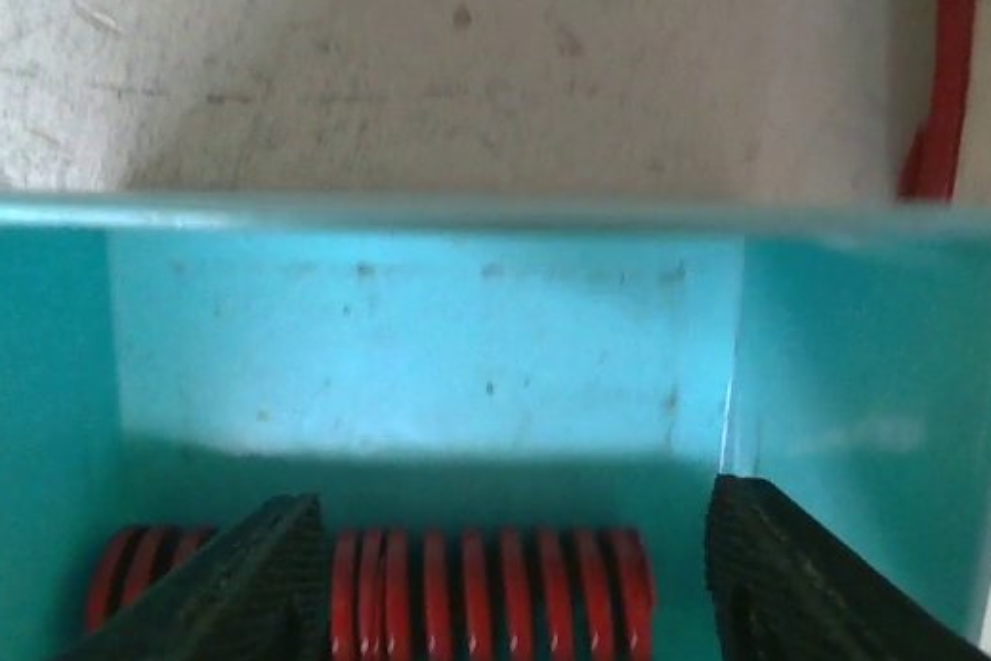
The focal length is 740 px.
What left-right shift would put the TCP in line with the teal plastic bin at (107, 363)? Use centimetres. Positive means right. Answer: -7.9
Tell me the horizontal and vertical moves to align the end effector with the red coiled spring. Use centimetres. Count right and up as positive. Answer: -1.6, -5.0
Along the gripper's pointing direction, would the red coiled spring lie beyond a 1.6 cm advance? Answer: Yep
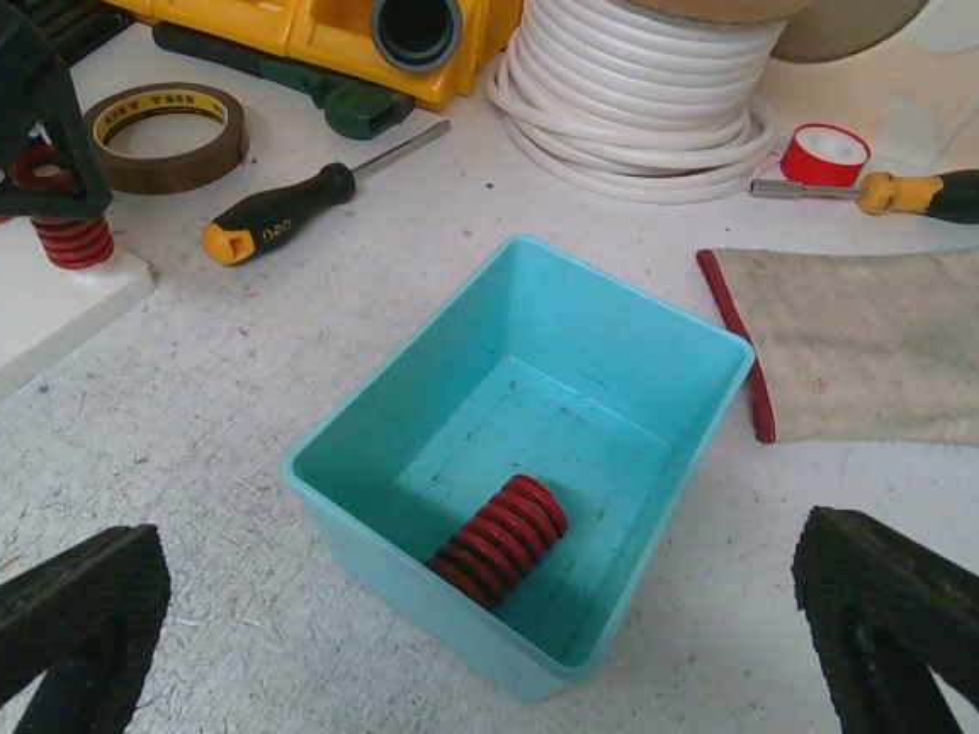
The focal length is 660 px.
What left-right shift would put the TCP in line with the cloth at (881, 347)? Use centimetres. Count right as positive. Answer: 20.3
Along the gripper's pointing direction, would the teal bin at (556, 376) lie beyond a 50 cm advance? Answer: Nope
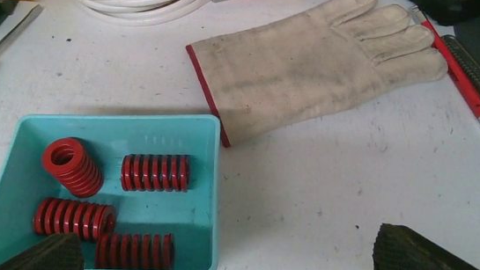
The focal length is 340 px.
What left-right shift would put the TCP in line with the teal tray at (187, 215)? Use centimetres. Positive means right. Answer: -2.9
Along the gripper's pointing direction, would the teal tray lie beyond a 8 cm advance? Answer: Yep
